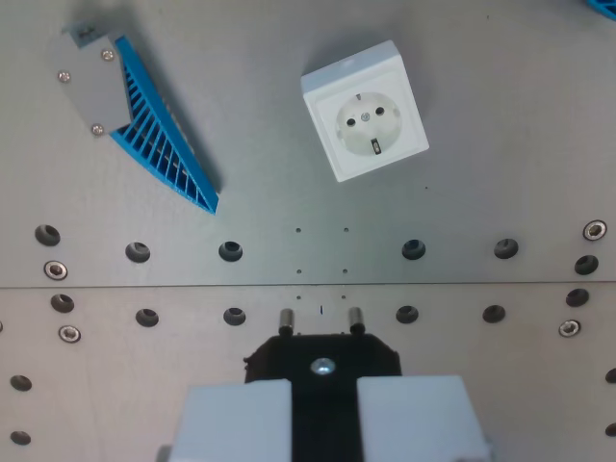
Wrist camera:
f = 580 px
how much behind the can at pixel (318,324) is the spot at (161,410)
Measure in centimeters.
This photo doesn't show any can.
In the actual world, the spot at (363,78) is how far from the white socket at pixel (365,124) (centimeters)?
Approximately 3.5 centimetres
